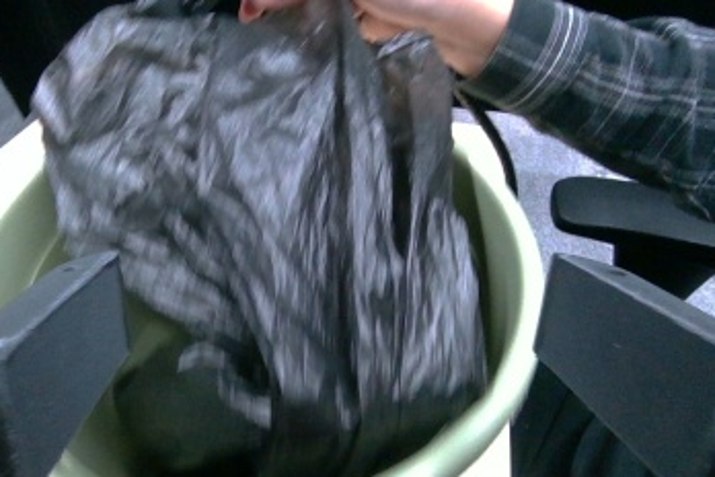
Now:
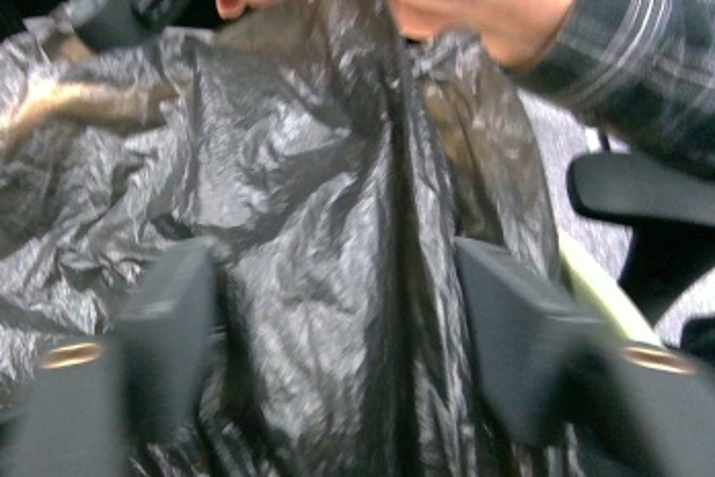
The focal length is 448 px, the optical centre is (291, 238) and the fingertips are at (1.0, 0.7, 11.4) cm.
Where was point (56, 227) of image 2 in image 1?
[125, 126]
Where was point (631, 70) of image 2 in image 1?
[559, 78]
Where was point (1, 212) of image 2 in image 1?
[92, 112]
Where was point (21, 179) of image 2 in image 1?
[105, 93]
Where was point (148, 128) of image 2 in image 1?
[187, 70]
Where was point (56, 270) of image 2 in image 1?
[121, 152]
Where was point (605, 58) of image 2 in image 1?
[536, 67]
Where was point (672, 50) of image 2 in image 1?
[590, 63]
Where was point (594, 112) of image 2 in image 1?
[539, 114]
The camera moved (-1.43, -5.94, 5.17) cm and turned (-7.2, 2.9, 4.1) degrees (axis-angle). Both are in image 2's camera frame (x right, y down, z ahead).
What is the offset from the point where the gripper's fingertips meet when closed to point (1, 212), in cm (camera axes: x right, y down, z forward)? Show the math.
Match in image 1: (92, 112)
Lens distortion: small
Without the rotation = (92, 112) rotated by (7.2, -2.9, -4.1) degrees = (43, 61)
Shift in y = 61 - 212 = -151 px
Pixels from centre = 61 - 238 = -177 px
Depth = (focal length * move down - pixels from centre * move ahead) / shift = (448 * (-5.94) - (-177) * 5.17) / (-151) = (-2661.12 - (-915.09)) / (-151) = -1746.03 / (-151) = 11.6 cm
Right of the camera ≈ -7.7 cm
Down from the camera ≈ -0.7 cm
From the fingertips = (right, down, depth) - fingertips = (-7.7, -0.7, 11.6) - (1.0, 0.7, 11.4) = (-8.7, -1.4, 0.2) cm
Between the fingers? no
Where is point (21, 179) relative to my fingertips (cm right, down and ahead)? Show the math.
Match in image 1: (105, 93)
Lens distortion: small
Without the rotation = (105, 93) rotated by (7.2, -2.9, -4.1) degrees = (55, 39)
Shift in y = 39 - 179 = -140 px
Pixels from centre = 39 - 238 = -199 px
Depth = (focal length * move down - pixels from centre * move ahead) / shift = (448 * (-5.94) - (-199) * 5.17) / (-140) = (-2661.12 - (-1028.83)) / (-140) = -1632.29 / (-140) = 11.7 cm
Right of the camera = (x - centre x) * depth / focal length = (21 - 291) * 11.7 / 448 = -7.1 cm
Down from the camera = (y - centre y) * depth / focal length = (179 - 238) * 11.7 / 448 = -1.5 cm
From the fingertips = (right, down, depth) - fingertips = (-7.1, -1.5, 11.7) - (1.0, 0.7, 11.4) = (-8.1, -2.2, 0.3) cm
Between the fingers? no
